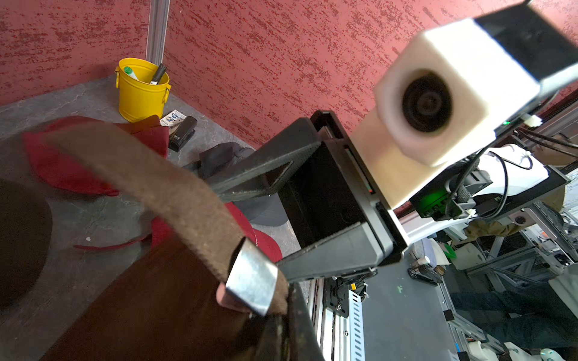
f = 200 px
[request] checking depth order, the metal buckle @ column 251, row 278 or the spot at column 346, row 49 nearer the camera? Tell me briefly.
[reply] The metal buckle @ column 251, row 278 is closer.
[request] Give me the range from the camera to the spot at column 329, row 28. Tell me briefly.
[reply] 52.3 centimetres, roughly.
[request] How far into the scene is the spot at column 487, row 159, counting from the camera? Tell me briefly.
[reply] Somewhere near 24.7 centimetres.
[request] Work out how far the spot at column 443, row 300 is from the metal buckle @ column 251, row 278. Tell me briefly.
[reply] approx 97.1 centimetres
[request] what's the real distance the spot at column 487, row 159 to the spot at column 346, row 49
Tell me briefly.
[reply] 42.8 centimetres or so.
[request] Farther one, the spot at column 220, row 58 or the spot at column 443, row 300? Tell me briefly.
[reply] My answer is the spot at column 443, row 300.
